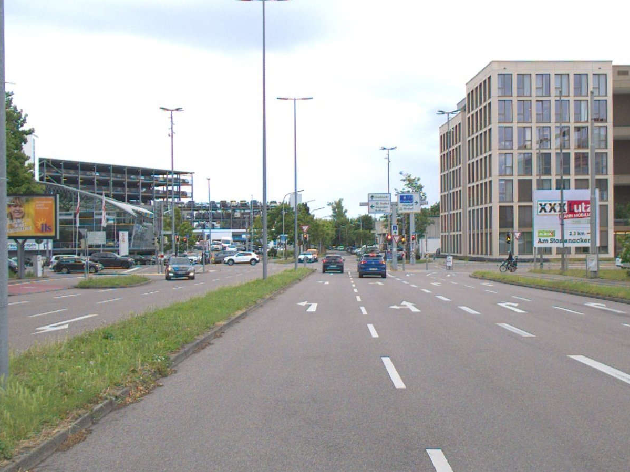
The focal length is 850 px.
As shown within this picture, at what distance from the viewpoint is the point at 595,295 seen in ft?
98.9

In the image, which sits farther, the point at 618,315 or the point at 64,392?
the point at 618,315

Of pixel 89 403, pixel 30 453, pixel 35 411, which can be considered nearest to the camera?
pixel 30 453

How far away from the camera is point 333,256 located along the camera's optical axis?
224ft

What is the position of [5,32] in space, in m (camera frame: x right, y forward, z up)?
(-2.86, 7.94, 1.79)

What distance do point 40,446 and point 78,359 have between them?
4595 millimetres

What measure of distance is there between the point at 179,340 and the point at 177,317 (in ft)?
13.0

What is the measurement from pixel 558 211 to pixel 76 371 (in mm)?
60473

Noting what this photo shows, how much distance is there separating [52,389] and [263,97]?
1229 inches

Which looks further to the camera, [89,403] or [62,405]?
[89,403]

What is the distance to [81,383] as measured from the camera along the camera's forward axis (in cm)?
835

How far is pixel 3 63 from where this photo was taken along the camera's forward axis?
794 centimetres

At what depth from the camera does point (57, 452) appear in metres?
6.47

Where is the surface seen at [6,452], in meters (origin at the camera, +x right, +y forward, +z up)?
(-2.10, 5.80, -1.41)

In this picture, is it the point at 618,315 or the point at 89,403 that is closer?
the point at 89,403

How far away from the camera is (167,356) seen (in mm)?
11376

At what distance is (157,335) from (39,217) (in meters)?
45.1

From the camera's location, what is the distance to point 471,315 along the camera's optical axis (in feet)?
70.1

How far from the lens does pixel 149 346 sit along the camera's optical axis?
1124 centimetres

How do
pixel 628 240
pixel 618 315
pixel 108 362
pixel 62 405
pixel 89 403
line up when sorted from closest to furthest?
pixel 62 405 → pixel 89 403 → pixel 108 362 → pixel 618 315 → pixel 628 240

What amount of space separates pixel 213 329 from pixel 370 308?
8.72 metres

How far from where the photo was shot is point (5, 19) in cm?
796

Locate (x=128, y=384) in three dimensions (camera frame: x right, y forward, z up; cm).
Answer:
(-200, 913, -152)
